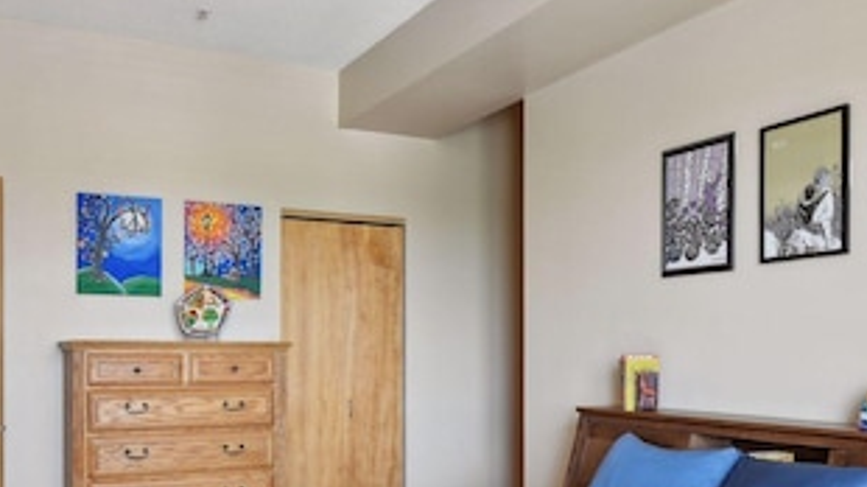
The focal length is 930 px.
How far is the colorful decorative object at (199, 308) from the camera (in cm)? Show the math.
Edges: (174, 312), (230, 312)
True span ≈ 29.4 cm
Span in pixels = 230 - 174 = 56 px
Distance = focal length · true span / span in pixels = 930 · 29.4 / 56 = 488.2 cm
